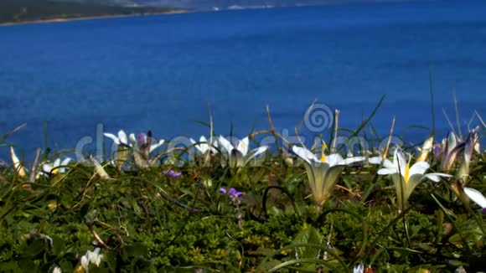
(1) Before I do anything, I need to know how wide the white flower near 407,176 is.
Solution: approx. 42 mm
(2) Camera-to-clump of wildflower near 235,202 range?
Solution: approx. 623 mm
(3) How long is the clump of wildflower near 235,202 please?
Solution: approx. 22 mm
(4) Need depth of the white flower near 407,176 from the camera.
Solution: approx. 604 mm
